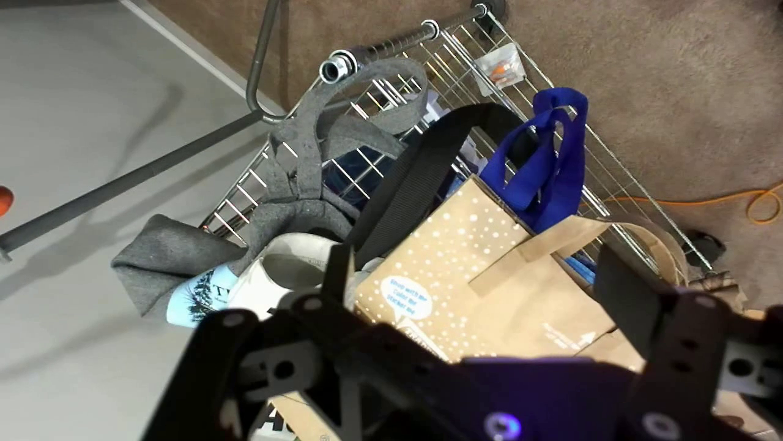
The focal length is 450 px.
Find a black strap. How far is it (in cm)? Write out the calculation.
Location: (423, 171)
Edges: (400, 155), (436, 191)
Size in pixels = sqrt((436 - 400)**2 + (191 - 155)**2) = 51 px
Real size ~ 4.7 cm
Depth = focal length * real size / size in pixels = 450 * 4.7 / 51 = 41.5 cm
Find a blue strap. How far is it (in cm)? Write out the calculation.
Location: (572, 159)
Edges: (513, 130), (583, 182)
Size in pixels = sqrt((583 - 513)**2 + (182 - 130)**2) = 87 px
Real size ~ 8.9 cm
Depth = focal length * real size / size in pixels = 450 * 8.9 / 87 = 46.0 cm
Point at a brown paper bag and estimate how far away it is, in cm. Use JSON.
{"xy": [440, 264], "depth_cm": 41.3}
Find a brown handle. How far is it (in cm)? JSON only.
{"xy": [556, 238], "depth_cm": 36.5}
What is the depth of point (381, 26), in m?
1.349
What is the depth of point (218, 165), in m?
1.250
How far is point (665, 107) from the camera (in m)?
1.231
